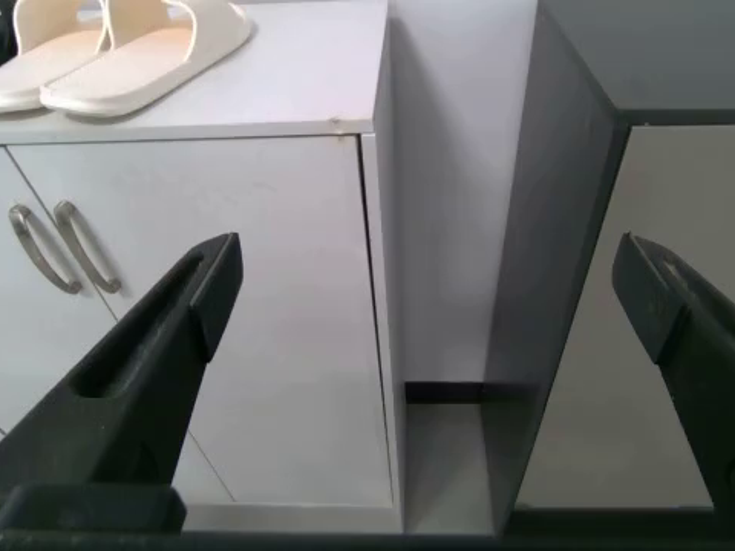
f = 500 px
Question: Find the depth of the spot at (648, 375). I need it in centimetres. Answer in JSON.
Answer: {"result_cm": 54.2}

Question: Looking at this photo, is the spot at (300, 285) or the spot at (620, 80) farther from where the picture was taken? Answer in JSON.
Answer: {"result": "spot at (300, 285)"}

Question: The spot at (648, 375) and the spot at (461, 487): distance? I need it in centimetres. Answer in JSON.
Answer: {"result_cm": 50.7}

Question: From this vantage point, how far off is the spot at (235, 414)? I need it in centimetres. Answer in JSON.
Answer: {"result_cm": 74.8}

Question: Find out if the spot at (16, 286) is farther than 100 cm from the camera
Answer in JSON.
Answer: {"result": false}

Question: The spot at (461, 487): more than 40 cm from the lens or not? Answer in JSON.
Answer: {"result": true}

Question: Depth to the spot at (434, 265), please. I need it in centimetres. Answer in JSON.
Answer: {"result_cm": 87.2}

